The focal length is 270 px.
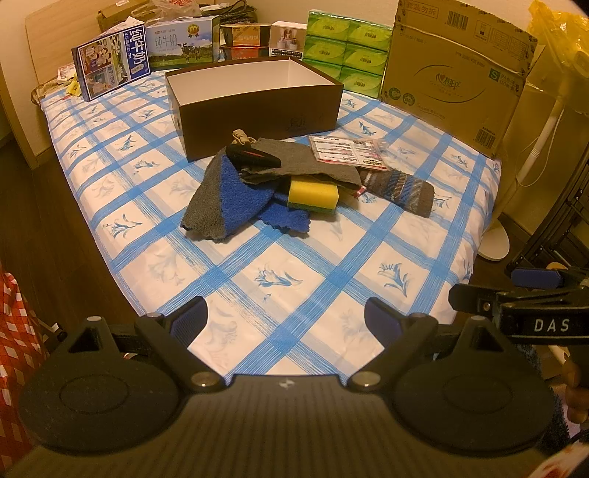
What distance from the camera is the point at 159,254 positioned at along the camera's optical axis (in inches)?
13.86

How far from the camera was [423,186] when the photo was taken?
1.493ft

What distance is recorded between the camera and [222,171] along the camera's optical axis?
0.373 m

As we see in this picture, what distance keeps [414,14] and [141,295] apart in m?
0.872

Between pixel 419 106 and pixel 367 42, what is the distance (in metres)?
0.249

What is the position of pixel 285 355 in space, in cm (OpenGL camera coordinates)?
(-0.1, -13.5, -28.3)

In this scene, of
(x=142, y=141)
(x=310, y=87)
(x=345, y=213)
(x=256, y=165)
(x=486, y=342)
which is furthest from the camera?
(x=142, y=141)

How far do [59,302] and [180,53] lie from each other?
1.127 m

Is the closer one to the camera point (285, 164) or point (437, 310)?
point (437, 310)

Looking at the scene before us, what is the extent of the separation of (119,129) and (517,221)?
1.695 m

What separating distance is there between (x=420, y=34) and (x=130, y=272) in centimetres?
84.9

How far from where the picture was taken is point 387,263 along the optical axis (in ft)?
1.218

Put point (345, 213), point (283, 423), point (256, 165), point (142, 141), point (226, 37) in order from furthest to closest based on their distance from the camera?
1. point (226, 37)
2. point (142, 141)
3. point (345, 213)
4. point (256, 165)
5. point (283, 423)

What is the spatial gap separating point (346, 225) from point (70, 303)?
43.78 inches

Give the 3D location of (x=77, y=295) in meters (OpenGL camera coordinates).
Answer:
(-0.861, -0.257, -0.871)

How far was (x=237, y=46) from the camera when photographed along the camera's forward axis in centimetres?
82.4

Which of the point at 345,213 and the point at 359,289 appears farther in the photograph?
the point at 345,213

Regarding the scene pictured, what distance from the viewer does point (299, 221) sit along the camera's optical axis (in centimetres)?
39.6

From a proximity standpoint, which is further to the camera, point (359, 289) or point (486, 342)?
point (359, 289)

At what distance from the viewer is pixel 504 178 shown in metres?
0.889

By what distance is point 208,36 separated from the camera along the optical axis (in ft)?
2.589

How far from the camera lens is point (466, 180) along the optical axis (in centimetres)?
51.9

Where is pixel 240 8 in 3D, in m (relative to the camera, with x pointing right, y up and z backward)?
(-0.278, 1.387, -1.255)
